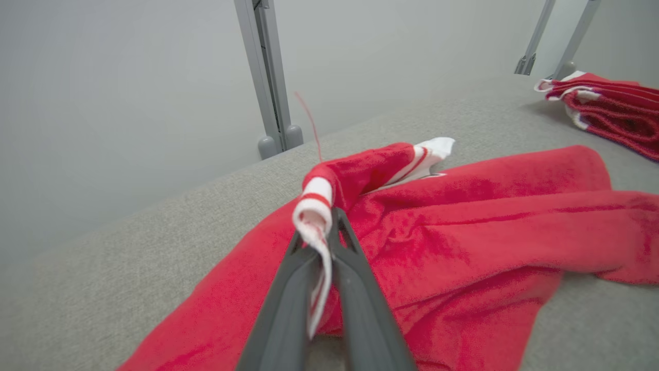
the surface at 486,45 camera distance	0.79 m.
d(the surface at 171,267, the surface at 488,95)	0.45 m.
the surface at 202,89 to the surface at 133,119 straight line	0.12 m.
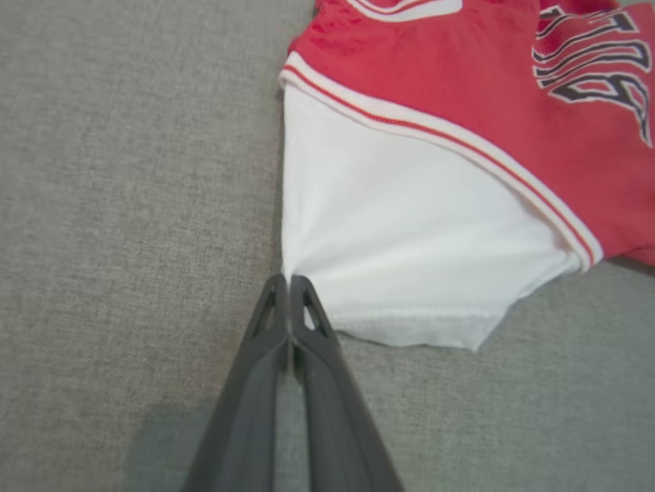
the surface at 187,313 camera distance	0.11 m.
d(the surface at 48,362, the sleeve cloth at 407,225)	0.13 m.
the surface at 559,225 to the surface at 573,350 straight line	0.06 m.
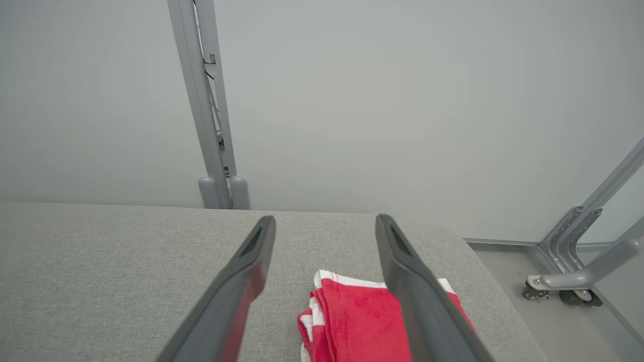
the metal post at 207,101 camera distance	0.48 m.
d(the metal post at 207,101, the surface at 367,180)	0.39 m.
the surface at 573,65 to the surface at 366,178 straight line	0.45 m.
